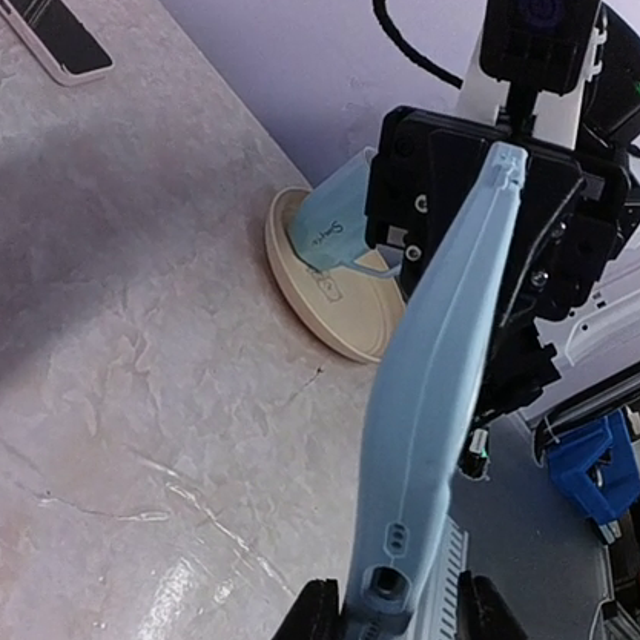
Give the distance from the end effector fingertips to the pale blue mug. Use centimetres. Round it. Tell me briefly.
42 cm from the fingertips.
